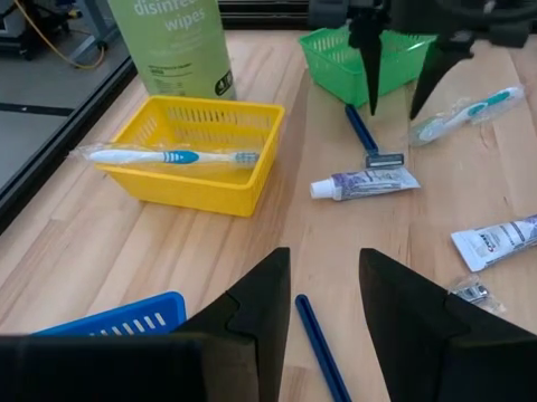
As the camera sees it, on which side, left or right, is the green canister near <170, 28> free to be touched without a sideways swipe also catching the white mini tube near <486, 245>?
Left

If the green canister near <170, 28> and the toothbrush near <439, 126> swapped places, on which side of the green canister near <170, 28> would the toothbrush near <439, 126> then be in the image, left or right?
Left

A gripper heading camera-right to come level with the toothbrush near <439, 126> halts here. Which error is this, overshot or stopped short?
Stopped short

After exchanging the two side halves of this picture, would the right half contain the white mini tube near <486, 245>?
No

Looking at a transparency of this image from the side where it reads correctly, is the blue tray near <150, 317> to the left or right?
Left

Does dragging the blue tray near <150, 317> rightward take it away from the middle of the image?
No

